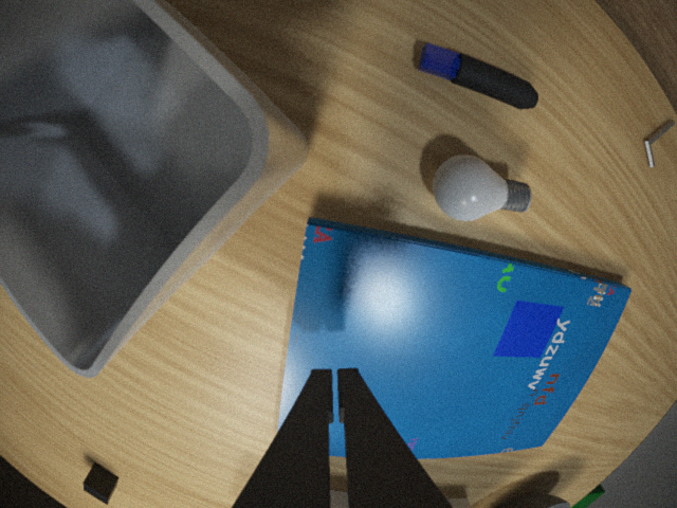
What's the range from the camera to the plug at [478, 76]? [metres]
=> 0.105 m
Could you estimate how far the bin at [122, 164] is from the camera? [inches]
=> 4.8 in
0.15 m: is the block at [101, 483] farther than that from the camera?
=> yes
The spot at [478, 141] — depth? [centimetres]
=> 12.7 cm
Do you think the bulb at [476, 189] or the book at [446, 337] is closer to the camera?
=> the bulb
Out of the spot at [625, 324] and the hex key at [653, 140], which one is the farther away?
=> the spot at [625, 324]
